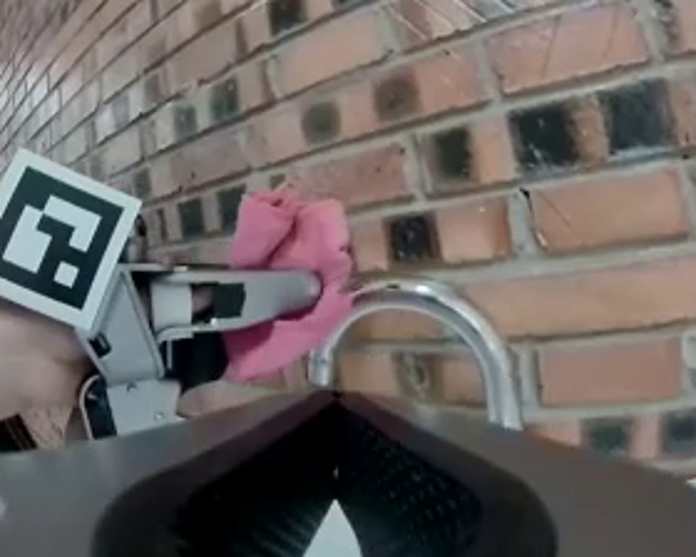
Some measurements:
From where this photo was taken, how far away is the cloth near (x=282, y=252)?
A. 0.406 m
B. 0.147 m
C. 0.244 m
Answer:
C
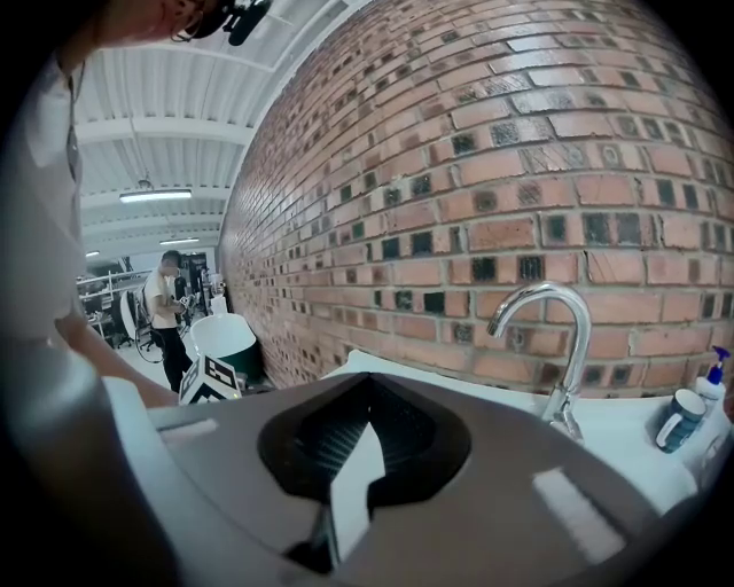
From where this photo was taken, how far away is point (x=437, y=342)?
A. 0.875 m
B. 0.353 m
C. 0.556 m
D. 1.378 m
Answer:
B
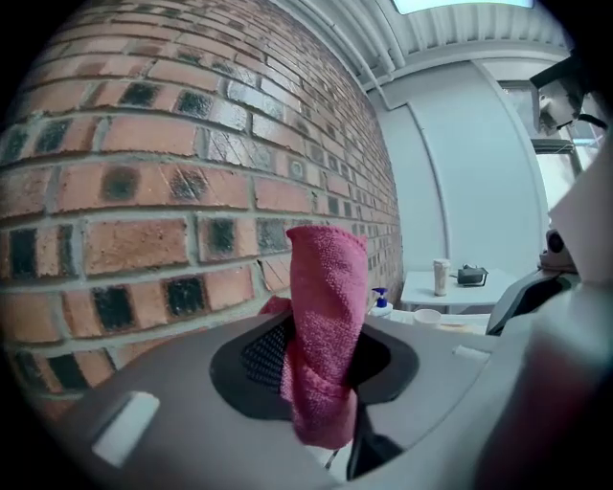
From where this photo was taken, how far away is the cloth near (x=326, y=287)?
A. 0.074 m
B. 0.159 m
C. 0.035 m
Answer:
A
